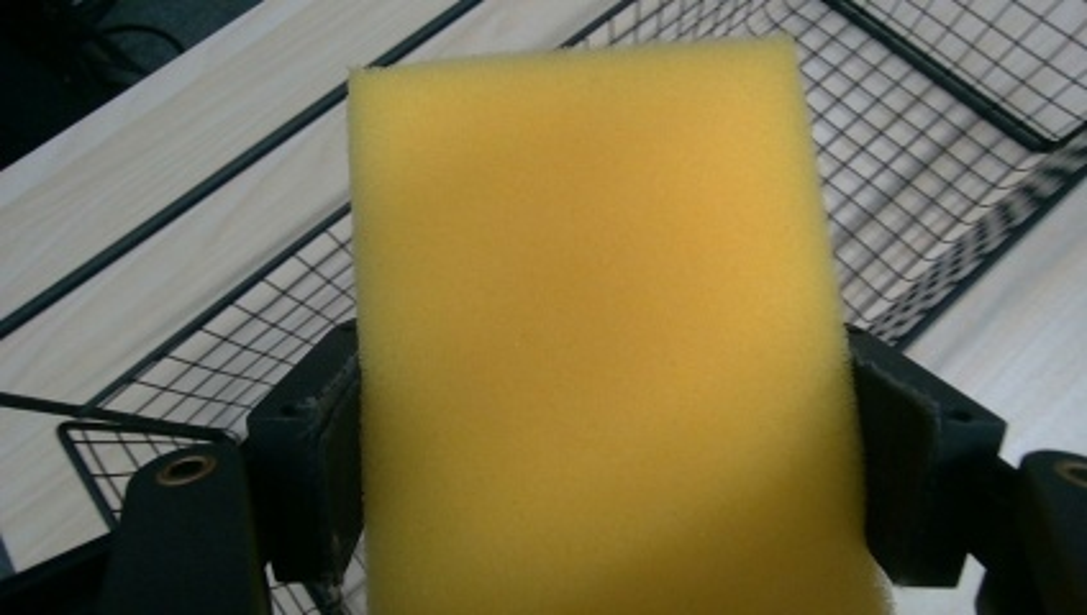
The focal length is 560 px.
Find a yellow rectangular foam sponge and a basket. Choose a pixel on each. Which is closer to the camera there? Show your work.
Yellow rectangular foam sponge: at (614, 454), depth ~ 7.0 cm
Basket: at (944, 83), depth ~ 26.4 cm
Compare the depths: 7.0 < 26.4
Answer: yellow rectangular foam sponge
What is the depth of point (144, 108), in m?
0.301
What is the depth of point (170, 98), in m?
0.301
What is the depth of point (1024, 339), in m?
0.227
